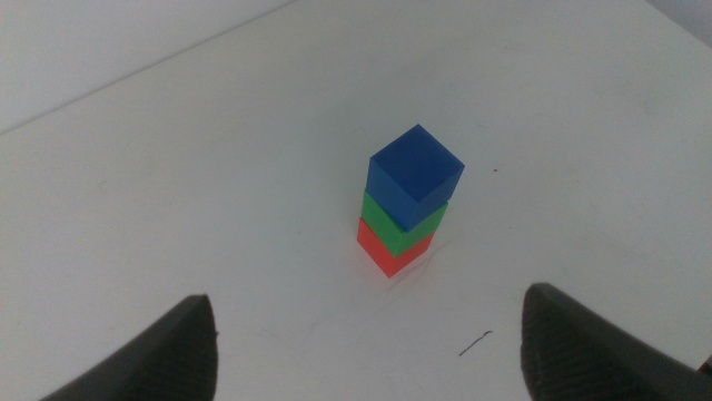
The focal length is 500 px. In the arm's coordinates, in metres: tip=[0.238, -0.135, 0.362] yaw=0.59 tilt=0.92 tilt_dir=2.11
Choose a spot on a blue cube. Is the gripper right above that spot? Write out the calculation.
Blue cube: pixel (416, 168)
Going straight down, the gripper lands: below the image
Gap right in the image ≈ 0.049 m
Gap up in the image ≈ 0.165 m
Image right, in the arm's axes = (cos(yaw), sin(yaw)) = (cos(0.59), sin(0.59)) = (0.831, 0.556)
Image up, in the arm's axes = (-sin(yaw), cos(yaw)) = (-0.556, 0.831)
Move = gap right × image right + gap up × image up = 0.049 × (0.831, 0.556) + 0.165 × (-0.556, 0.831) = (-0.051, 0.164) m
Goal = tip + move = (0.238, -0.135) + (-0.051, 0.164) = (0.187, 0.029) m
Distance to move = √((-0.051)² + 0.164²) = 0.172 m
Lined up (within 0.02 m)? 0.172 ≥ 0.02, so no
